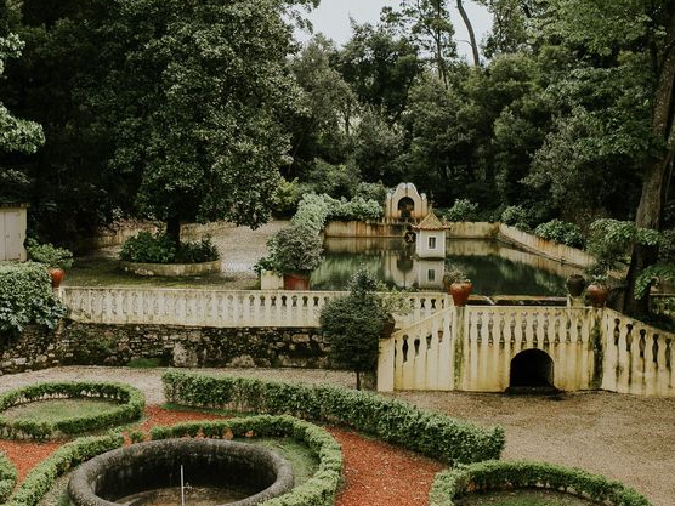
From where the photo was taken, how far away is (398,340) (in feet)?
47.6

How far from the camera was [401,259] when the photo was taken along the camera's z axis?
3610 cm

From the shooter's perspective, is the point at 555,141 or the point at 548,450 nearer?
the point at 548,450

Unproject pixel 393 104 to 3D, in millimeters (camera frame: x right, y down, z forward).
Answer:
(4802, -12608, 62195)

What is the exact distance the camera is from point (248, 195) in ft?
78.6

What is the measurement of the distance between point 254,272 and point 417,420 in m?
14.7

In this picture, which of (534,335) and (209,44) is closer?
(534,335)

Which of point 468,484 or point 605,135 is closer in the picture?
point 468,484

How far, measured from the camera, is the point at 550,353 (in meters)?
14.6

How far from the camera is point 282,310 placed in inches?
666

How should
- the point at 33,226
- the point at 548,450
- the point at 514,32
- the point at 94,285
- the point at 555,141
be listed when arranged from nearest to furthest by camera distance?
the point at 548,450
the point at 94,285
the point at 33,226
the point at 555,141
the point at 514,32

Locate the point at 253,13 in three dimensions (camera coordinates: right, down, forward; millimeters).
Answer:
(-2793, -7913, 24090)

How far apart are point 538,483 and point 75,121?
21372 mm

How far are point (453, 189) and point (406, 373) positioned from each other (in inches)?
1571

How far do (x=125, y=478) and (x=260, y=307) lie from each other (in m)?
7.25

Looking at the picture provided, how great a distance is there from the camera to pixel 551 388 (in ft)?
48.0

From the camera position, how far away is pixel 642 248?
612 inches

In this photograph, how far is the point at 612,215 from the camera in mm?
31876

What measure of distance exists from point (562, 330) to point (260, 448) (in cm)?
709

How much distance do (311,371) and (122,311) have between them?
4.66 meters

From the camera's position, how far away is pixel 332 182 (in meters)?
49.6

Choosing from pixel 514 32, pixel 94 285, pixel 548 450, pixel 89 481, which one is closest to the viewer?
pixel 89 481

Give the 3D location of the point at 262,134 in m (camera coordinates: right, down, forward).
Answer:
(-2.52, -4.01, 24.62)
